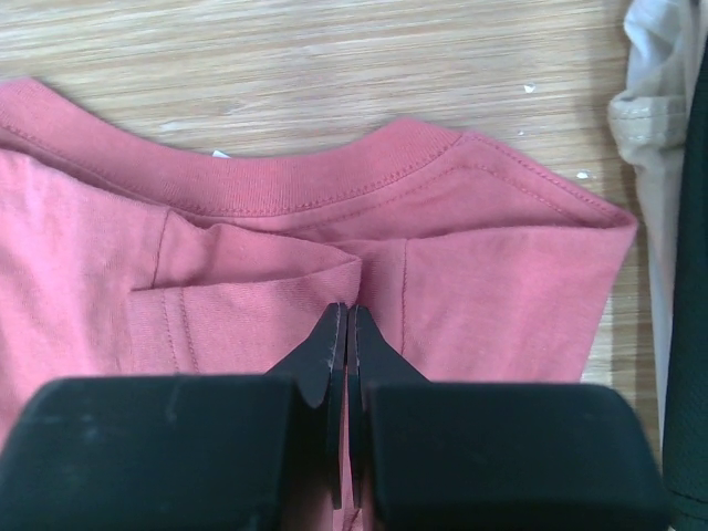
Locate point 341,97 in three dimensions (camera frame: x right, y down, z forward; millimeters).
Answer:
(-5, -62, 160)

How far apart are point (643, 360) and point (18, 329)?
24.4cm

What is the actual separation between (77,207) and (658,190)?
0.206 m

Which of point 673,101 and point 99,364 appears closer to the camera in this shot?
point 673,101

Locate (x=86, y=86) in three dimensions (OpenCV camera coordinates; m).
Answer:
(-0.105, -0.069, 0.167)

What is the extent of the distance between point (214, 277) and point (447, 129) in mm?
103

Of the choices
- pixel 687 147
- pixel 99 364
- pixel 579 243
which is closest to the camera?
pixel 687 147

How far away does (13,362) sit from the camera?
0.176m

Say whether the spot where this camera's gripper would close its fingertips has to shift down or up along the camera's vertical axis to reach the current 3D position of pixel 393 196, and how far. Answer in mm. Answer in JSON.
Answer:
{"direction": "up", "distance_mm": 43}

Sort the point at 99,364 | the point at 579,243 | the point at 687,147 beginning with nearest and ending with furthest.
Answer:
the point at 687,147 < the point at 579,243 < the point at 99,364

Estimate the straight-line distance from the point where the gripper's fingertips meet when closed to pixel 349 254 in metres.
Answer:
0.023

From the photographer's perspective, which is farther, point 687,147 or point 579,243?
point 579,243

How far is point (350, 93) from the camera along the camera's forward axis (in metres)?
0.160

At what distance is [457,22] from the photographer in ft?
0.508

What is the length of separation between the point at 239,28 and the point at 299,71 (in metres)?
0.028

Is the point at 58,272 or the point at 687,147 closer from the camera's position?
the point at 687,147

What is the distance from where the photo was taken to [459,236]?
0.513 feet

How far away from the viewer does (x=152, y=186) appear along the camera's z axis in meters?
0.166

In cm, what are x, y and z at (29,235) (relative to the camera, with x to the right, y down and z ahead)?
(-12.8, -1.2, 16.8)

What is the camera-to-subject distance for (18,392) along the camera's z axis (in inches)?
6.99

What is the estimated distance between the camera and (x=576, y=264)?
0.505 ft

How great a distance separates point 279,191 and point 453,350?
0.288 feet

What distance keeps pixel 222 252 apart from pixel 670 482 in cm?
17.5

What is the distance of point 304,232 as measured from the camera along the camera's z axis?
0.535 feet

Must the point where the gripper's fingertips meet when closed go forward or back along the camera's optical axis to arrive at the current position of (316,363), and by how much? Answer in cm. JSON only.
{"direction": "back", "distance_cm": 5.6}

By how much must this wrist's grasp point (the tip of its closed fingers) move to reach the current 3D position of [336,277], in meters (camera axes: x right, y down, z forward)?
(-0.004, -0.014, 0.008)

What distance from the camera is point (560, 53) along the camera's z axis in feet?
0.502
